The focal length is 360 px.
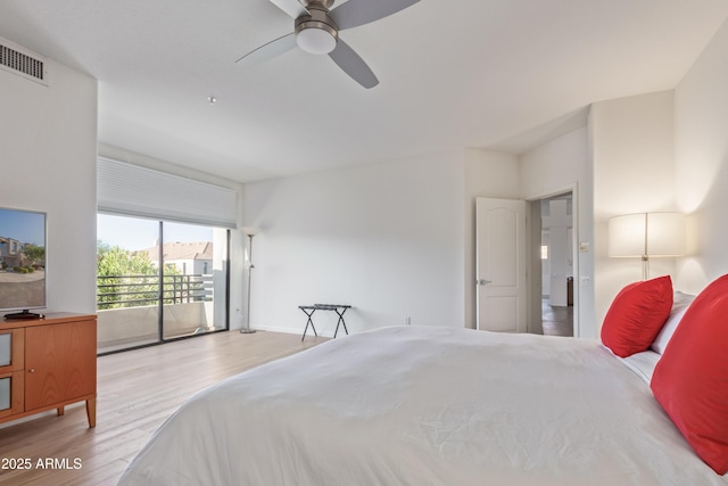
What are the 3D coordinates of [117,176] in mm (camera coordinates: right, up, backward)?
(-3075, 824, -4551)

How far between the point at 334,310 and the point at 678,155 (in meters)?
4.25

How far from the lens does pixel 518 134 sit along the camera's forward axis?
4.21 metres

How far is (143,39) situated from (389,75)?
176 cm

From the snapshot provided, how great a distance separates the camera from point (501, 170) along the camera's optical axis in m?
4.92

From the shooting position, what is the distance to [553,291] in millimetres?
9688

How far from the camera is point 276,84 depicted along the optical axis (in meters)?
3.06

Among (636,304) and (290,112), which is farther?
(290,112)

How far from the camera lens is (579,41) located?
97.2 inches

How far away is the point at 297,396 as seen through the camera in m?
1.22

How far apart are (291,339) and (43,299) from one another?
3206 millimetres

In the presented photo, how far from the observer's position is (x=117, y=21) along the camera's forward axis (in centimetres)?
230

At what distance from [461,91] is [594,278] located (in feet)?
6.82

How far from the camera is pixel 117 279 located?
478 cm

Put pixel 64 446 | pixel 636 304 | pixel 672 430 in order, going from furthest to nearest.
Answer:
1. pixel 64 446
2. pixel 636 304
3. pixel 672 430

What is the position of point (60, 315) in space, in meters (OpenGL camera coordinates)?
(-2.08, -0.50, -2.50)

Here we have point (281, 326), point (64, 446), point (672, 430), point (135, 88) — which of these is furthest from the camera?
point (281, 326)

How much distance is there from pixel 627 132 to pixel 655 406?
2.96 metres

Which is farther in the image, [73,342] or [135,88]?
[135,88]

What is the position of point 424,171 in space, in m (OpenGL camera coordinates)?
(0.84, 0.99, -5.02)

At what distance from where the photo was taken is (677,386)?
1.02 meters

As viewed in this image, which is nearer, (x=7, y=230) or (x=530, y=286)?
(x=7, y=230)

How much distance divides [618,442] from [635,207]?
2.98m
